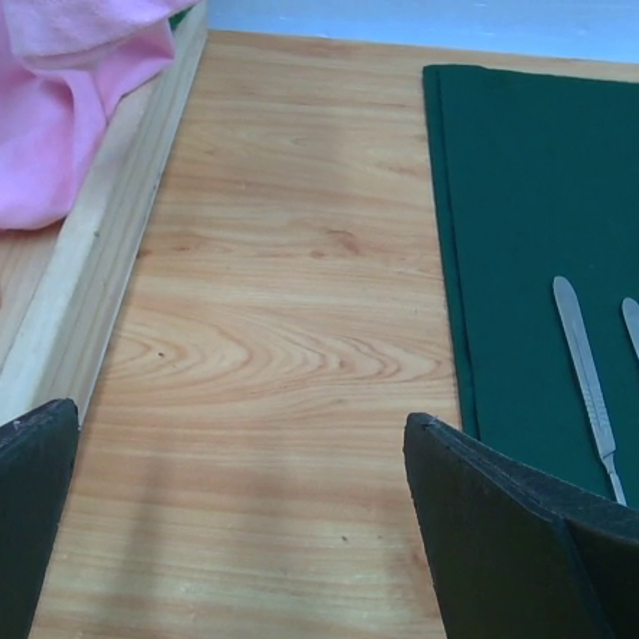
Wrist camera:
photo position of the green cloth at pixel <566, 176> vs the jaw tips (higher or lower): higher
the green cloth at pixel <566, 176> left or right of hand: right
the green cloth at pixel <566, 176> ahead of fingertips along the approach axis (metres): 0.232
